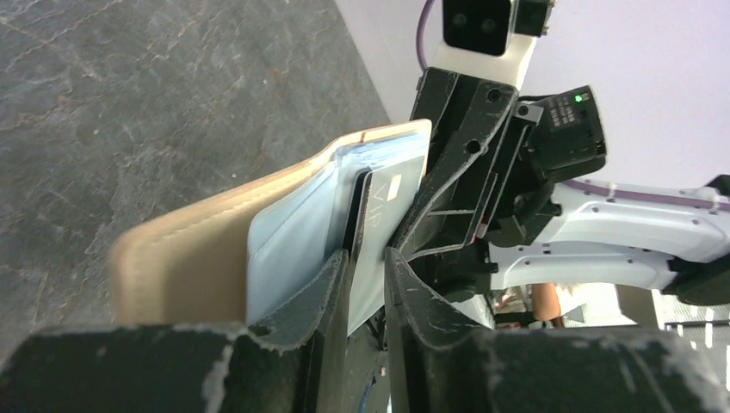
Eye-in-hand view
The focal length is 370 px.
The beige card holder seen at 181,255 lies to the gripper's left.
